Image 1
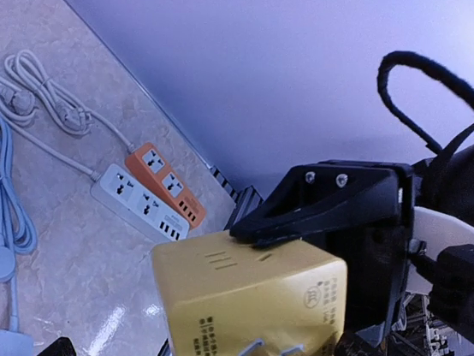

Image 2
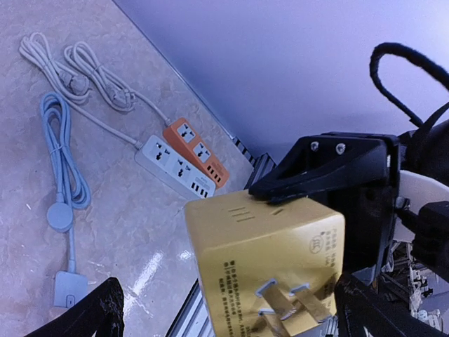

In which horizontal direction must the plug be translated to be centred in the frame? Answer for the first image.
right
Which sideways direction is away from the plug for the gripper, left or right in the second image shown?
right
